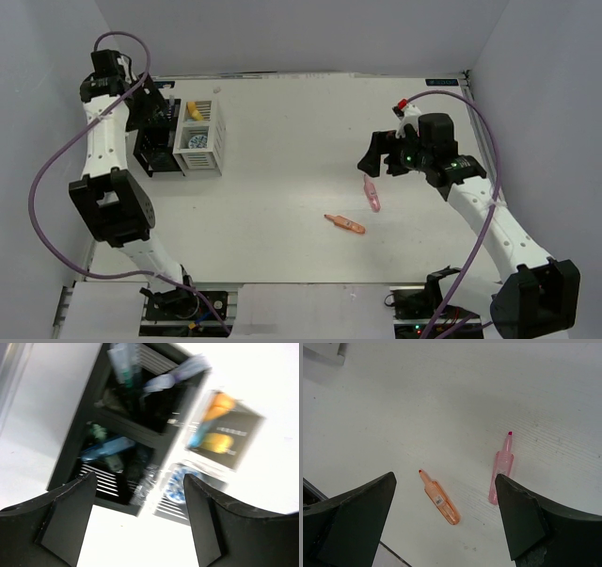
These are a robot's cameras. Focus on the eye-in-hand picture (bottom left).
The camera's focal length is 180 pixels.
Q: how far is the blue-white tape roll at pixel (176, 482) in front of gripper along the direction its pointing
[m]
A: 0.057 m
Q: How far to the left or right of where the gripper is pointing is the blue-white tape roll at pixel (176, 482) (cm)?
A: 4.8 cm right
